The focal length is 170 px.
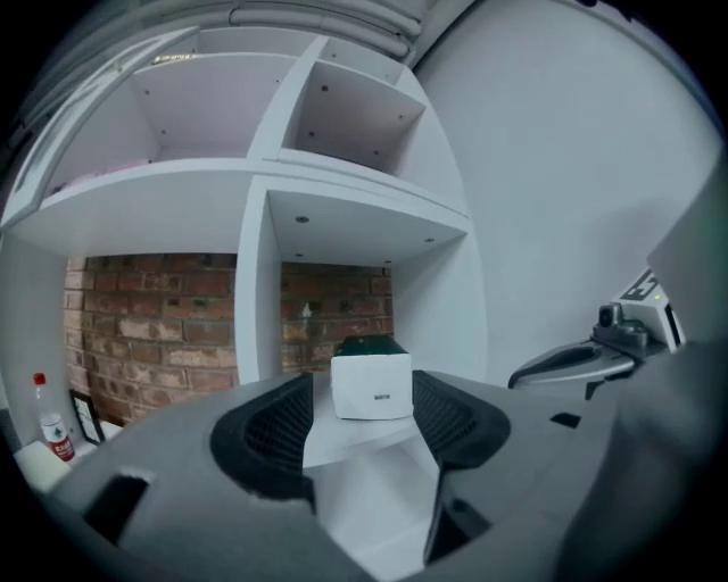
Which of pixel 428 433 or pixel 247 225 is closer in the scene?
pixel 428 433

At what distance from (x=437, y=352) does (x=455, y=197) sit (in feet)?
0.89

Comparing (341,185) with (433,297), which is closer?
(341,185)

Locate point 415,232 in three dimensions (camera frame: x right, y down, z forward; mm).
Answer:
(71, -81, 226)

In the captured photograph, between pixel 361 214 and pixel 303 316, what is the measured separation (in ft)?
1.04

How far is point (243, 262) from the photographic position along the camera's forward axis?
112 millimetres

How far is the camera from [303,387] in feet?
0.29

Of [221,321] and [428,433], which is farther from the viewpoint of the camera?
[221,321]

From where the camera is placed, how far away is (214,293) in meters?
0.33

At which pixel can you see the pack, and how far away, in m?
(370, 385), 0.165 m

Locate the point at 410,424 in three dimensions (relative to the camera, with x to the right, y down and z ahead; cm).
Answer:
(4.9, 14.5, 15.4)

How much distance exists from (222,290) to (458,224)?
49.8 cm

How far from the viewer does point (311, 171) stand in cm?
13.9

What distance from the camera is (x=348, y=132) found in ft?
1.13

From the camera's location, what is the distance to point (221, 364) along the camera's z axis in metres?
0.32

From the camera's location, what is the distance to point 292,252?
284mm

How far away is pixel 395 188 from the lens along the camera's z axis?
0.588 ft

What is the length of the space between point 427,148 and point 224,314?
584mm
